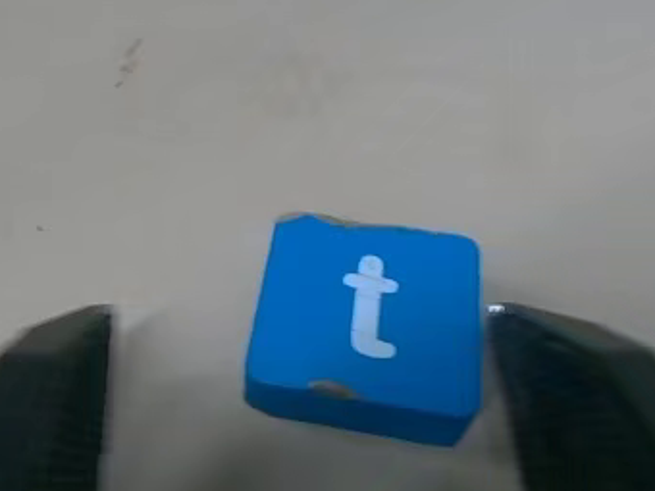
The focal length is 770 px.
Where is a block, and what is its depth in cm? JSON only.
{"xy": [366, 320], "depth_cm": 10.6}
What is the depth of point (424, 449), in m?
0.110
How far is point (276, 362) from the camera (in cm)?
10.2
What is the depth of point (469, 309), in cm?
10.8
